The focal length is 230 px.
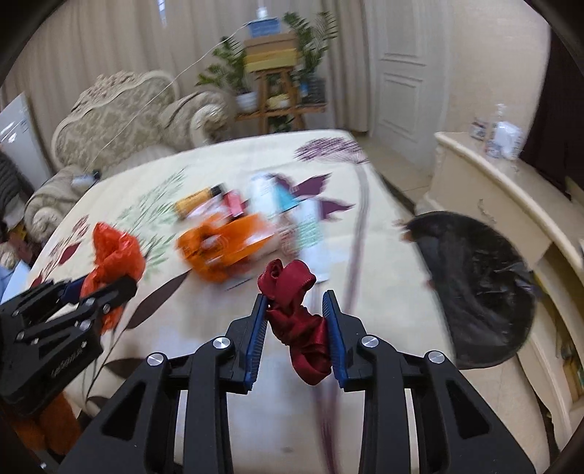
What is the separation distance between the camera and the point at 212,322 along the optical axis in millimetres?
166

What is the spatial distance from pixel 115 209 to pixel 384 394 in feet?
1.554

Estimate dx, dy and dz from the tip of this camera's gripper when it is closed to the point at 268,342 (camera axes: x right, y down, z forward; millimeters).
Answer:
(-20, 34, 22)

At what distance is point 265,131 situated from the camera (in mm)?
1309

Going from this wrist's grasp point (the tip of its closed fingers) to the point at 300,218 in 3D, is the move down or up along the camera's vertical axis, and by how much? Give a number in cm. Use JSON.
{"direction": "up", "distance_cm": 6.3}

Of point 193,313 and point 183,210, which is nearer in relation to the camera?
point 193,313

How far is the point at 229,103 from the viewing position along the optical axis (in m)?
1.168

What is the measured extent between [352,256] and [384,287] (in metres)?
0.042

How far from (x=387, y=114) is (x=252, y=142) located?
1799mm

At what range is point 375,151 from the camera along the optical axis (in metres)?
1.763

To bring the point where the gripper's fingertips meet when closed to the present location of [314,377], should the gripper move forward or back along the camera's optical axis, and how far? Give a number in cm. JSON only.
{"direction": "back", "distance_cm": 3.7}

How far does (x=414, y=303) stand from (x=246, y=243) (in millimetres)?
142

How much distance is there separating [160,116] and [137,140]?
0.237 m

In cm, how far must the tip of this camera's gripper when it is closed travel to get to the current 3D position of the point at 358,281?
7.0

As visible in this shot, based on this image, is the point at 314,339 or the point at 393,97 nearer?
the point at 314,339

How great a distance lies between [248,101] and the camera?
3.773 feet

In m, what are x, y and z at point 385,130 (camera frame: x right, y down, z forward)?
(0.840, -1.058, 1.759)

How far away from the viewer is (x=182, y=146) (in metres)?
1.001

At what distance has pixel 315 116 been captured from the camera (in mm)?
1698

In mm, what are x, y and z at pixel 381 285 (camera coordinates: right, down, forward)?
(70, 33, 171)

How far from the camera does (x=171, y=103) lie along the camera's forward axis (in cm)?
130.5

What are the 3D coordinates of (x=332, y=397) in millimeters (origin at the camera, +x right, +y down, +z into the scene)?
(24, 98, 119)

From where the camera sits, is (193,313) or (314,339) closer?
(314,339)

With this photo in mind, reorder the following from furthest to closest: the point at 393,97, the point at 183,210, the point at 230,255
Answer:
the point at 393,97
the point at 183,210
the point at 230,255

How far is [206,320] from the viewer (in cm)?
16.8

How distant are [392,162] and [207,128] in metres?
1.391

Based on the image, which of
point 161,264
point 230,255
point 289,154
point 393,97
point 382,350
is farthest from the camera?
point 393,97
